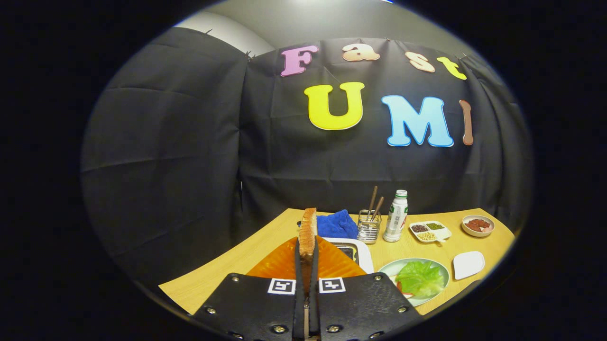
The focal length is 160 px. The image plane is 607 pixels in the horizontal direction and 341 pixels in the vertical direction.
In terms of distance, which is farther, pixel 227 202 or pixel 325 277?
pixel 227 202

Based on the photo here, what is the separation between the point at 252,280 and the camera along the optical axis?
0.203 feet

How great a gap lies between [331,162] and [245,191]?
560 millimetres

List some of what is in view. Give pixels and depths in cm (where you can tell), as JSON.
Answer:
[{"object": "round pale green plate", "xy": [443, 270]}, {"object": "small white square dish", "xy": [468, 264]}, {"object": "folded blue cloth", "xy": [336, 224], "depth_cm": 48.7}, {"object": "light wooden table", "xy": [227, 265], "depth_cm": 32.3}, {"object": "white toaster", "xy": [363, 255], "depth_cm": 18.5}, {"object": "crinkly light green lettuce leaf", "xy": [419, 279]}]

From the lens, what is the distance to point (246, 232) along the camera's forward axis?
957 millimetres

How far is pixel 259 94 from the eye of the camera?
0.79 meters

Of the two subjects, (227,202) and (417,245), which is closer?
(417,245)

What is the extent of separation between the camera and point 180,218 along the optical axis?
537mm

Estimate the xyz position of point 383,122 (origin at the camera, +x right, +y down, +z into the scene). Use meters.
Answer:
(0.342, -0.282, 0.611)

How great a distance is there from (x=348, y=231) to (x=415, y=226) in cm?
29.8

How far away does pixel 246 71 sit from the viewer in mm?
794

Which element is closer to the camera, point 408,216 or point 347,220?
point 347,220

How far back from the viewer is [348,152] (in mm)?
685

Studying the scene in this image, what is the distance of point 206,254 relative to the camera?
653 mm

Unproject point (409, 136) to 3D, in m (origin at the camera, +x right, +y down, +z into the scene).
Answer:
(0.454, -0.208, 0.573)

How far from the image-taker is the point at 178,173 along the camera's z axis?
0.54 m

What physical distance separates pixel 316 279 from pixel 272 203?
0.81 meters

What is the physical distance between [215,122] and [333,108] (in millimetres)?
635
